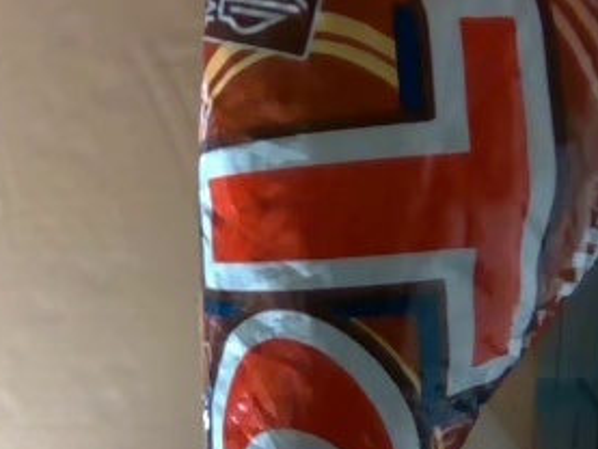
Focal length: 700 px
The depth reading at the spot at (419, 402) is six centimetres.
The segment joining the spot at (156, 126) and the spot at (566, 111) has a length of eighty-seven centimetres.
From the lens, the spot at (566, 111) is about seven centimetres away.
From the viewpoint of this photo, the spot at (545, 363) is ninety-eight centimetres away.
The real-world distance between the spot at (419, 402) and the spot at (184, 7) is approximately eighty-seven centimetres.
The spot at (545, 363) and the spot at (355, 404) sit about ninety-nine centimetres from each other.
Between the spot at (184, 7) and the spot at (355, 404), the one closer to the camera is the spot at (355, 404).
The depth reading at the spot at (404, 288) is six centimetres.
